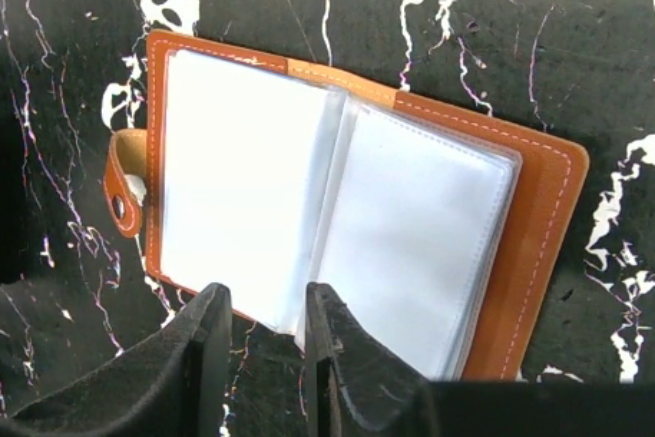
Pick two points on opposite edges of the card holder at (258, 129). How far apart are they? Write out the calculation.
Actual size ≈ 16.8 cm
Edges: (110, 138), (549, 274)
Size in the image = √((549 − 110)² + (274 − 138)²) = 460 px
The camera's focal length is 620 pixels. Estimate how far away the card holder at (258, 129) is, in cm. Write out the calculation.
Distance from the camera = focal length × actual size / size in the image = 620 × 16.8 / 460 = 22.6 cm
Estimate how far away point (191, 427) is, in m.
0.099
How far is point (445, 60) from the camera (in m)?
0.184
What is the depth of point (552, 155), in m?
0.170
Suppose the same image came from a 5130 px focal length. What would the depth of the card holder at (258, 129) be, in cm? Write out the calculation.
Distance from the camera = focal length × actual size / size in the image = 5130 × 16.8 / 460 = 187.4 cm
